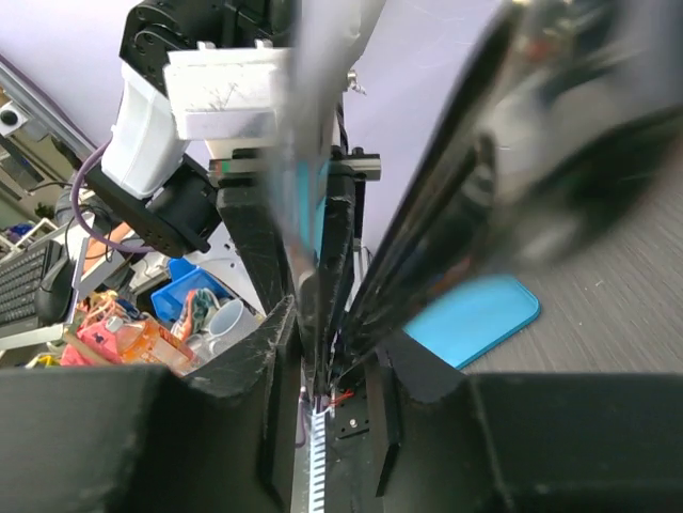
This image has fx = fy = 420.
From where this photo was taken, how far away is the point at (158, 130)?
About 33.0 cm.

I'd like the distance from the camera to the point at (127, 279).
About 144.9 cm.

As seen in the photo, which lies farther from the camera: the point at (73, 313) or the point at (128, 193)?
The point at (73, 313).

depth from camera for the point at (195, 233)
About 46.0 cm.

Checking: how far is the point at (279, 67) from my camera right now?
About 13.3 cm.

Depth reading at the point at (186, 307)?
About 103.6 cm.

